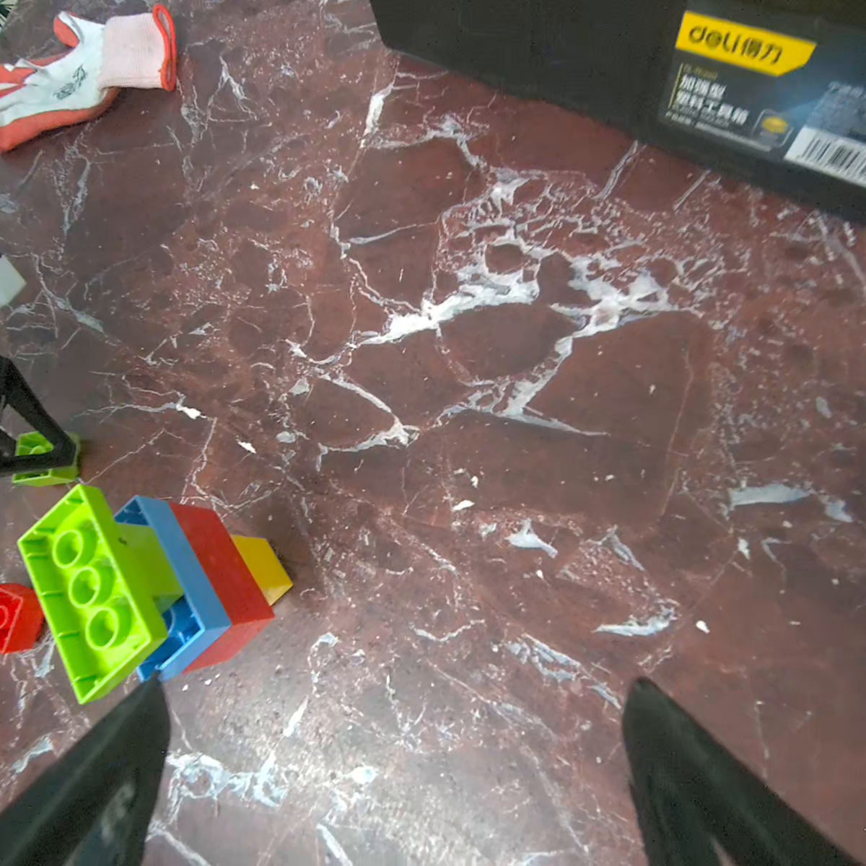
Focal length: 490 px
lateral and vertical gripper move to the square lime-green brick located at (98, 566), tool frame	11 cm to the left, then 3 cm down
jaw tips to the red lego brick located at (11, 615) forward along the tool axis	16 cm
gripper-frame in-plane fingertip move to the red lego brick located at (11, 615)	24 cm to the left, then 15 cm down
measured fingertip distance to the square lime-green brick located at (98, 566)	13 cm
